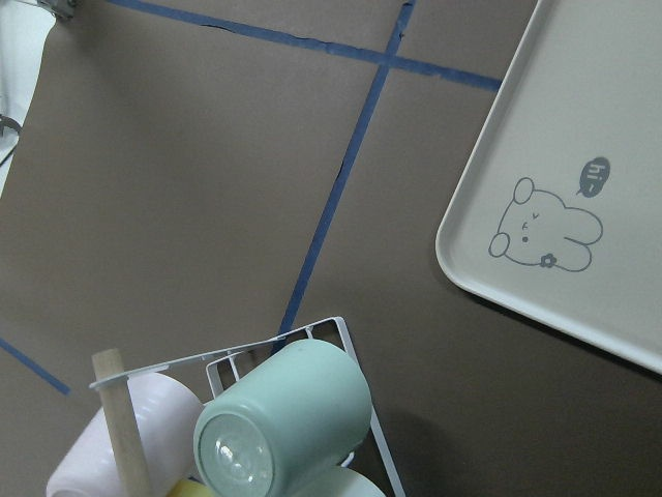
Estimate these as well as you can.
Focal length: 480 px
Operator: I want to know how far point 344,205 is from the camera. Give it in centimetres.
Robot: Around 39.0 centimetres.
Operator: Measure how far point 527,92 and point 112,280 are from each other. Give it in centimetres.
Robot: Best guess: 41.0 centimetres.
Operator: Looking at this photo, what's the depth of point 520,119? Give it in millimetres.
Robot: The depth is 340 millimetres.
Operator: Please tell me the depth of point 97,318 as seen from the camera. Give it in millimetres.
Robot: About 487 millimetres.
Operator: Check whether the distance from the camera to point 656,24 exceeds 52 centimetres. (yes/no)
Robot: no
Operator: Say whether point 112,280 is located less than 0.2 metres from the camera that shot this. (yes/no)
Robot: no
